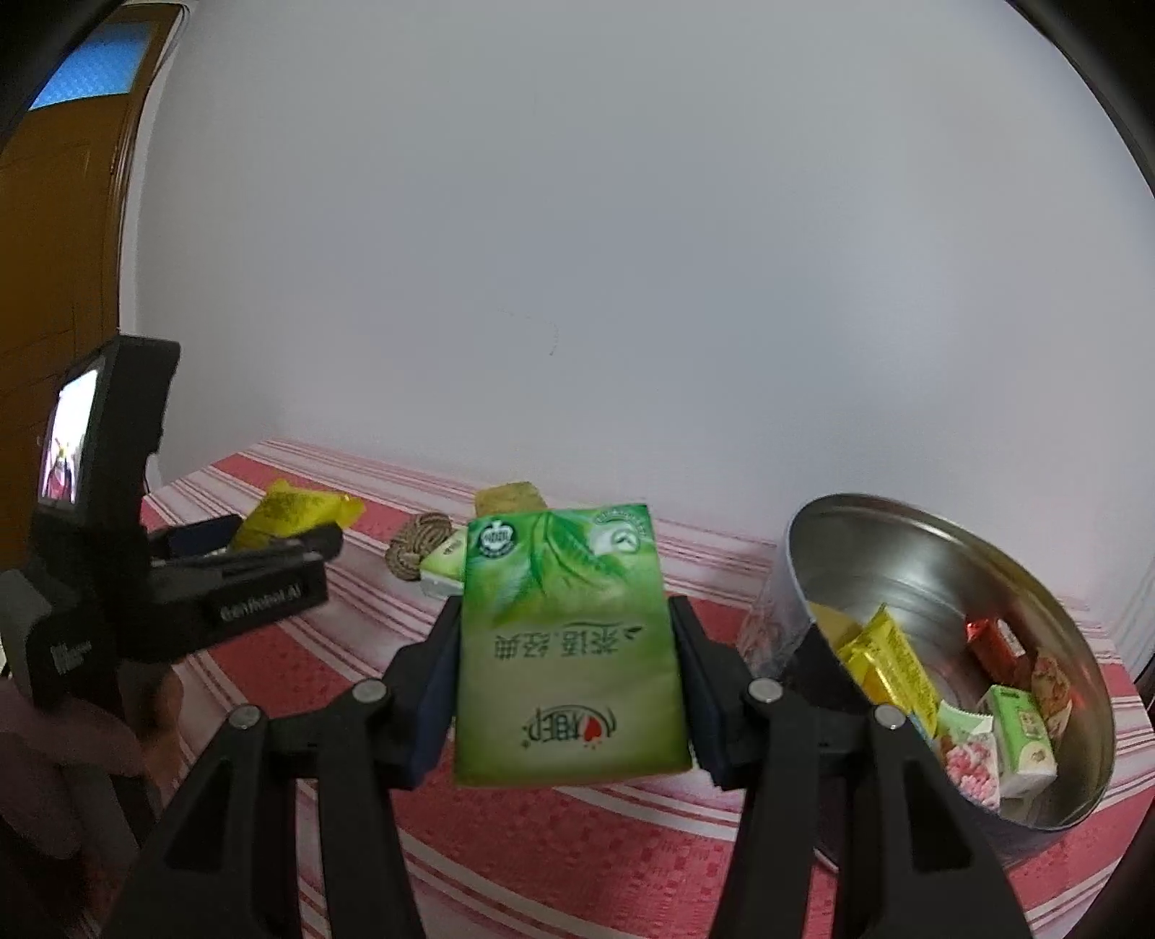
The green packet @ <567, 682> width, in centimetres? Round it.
5 centimetres.
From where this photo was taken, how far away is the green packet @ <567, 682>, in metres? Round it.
0.09 metres.
